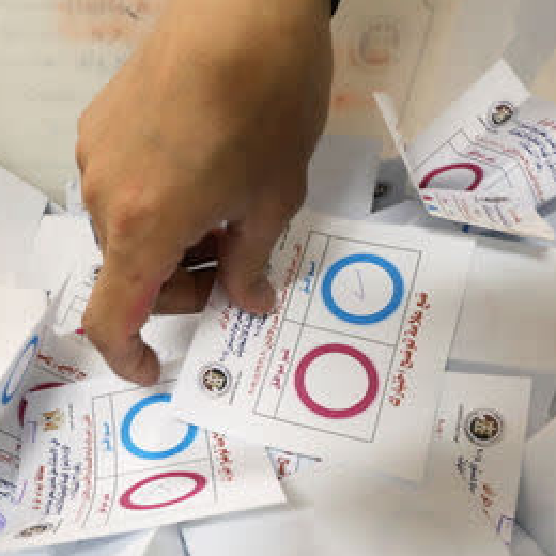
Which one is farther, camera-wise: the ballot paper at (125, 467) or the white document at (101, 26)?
The white document.
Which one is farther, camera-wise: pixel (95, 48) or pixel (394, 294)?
Pixel (95, 48).
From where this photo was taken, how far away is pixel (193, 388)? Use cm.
32.0 cm.
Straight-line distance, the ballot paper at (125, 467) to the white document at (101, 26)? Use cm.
22.0 cm.
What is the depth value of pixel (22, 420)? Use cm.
34.6 cm.
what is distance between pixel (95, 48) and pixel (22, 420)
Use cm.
19.3 cm.
